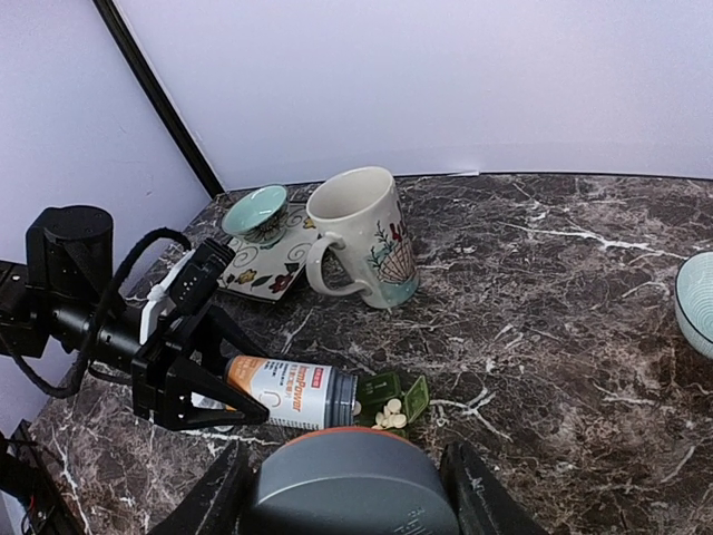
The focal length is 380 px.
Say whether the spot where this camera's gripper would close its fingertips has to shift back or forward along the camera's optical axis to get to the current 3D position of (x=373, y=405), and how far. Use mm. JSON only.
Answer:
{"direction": "forward", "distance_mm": 233}

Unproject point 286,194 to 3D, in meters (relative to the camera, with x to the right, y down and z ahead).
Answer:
(-0.091, -0.114, 0.577)

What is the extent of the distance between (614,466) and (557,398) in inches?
3.16

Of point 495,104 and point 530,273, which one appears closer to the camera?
point 530,273

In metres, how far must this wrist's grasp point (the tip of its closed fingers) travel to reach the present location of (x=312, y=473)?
0.027

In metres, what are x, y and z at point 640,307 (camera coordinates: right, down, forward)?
(0.292, 0.038, 0.301)

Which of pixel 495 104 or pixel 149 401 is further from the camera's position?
pixel 495 104

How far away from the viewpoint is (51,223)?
225 millimetres

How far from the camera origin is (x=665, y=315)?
0.919 ft

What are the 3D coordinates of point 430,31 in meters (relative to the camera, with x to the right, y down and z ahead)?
(0.119, -0.332, 0.458)

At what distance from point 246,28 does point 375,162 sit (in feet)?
1.122

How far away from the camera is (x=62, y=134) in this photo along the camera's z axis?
1.984 ft

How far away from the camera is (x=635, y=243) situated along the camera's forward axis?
1.157ft

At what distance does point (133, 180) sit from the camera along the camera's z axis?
2.503 ft

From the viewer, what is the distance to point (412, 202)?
1.870 ft

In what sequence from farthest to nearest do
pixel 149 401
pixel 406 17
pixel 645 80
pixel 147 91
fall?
1. pixel 147 91
2. pixel 406 17
3. pixel 645 80
4. pixel 149 401

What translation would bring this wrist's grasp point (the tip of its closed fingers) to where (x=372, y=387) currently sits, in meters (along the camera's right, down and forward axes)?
(0.024, 0.056, 0.243)

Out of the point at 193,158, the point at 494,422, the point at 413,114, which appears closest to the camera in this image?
the point at 494,422

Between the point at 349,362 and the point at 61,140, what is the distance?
721 millimetres

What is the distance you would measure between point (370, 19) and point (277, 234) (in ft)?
1.185

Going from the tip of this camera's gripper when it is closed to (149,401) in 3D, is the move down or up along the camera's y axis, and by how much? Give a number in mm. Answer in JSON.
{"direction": "down", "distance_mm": 47}

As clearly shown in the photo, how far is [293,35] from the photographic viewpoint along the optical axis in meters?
0.547

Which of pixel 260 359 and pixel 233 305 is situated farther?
pixel 233 305

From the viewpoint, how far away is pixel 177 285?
0.797 feet

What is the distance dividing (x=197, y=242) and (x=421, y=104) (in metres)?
0.511

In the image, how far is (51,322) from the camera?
25.5 centimetres

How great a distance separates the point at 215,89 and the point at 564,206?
683 millimetres
